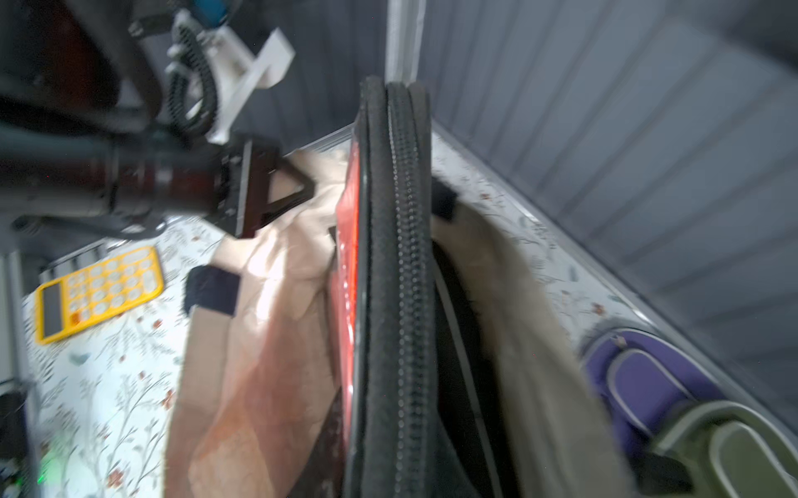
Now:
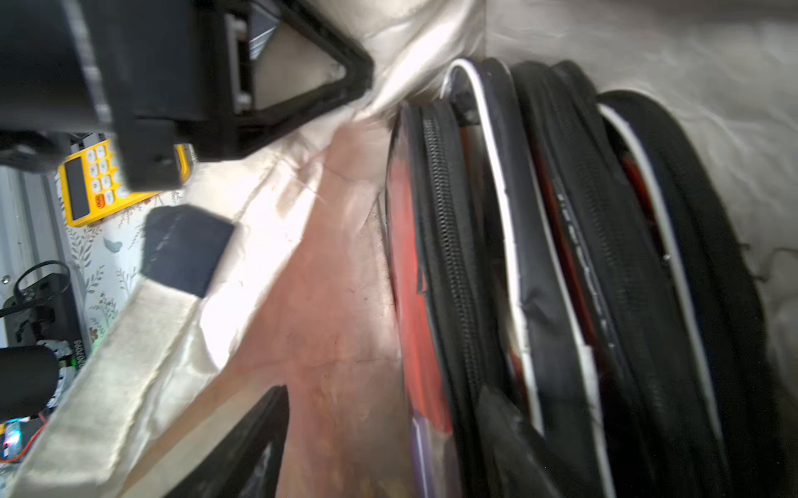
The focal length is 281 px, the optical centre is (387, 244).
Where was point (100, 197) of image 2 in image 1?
[75, 315]
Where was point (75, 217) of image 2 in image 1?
[46, 335]
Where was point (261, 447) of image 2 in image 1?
on the gripper
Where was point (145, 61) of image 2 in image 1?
moved
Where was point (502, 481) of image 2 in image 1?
on the gripper
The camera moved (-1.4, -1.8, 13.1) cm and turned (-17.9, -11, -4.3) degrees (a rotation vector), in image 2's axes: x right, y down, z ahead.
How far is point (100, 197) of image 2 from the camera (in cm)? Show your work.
Same point in image 1: (75, 315)
Lens distortion: small
With the camera's turn undone = (75, 315) rotated by (17.9, 11, 4.3) degrees = (178, 204)
Disparity in x = 178 - 100 = 78 px
Pixels from centre = 178 - 387 = -209 px
Depth = (focal length × move right - pixels from centre × move ahead) / disparity = (281 × (-1.4) - (-209) × 13.1) / 78 = (-393.4 - (-2737.9)) / 78 = 2344.5 / 78 = 30.1 cm
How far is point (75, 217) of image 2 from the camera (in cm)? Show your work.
Same point in image 1: (46, 335)
Lens distortion: small
With the camera's turn undone = (46, 335) rotated by (17.9, 11, 4.3) degrees = (161, 218)
Disparity in x = 161 - 75 = 86 px
Pixels from centre = 161 - 387 = -226 px
Depth = (focal length × move right - pixels from centre × move ahead) / disparity = (281 × (-1.4) - (-226) × 13.1) / 86 = (-393.4 - (-2960.6)) / 86 = 2567.2 / 86 = 29.9 cm
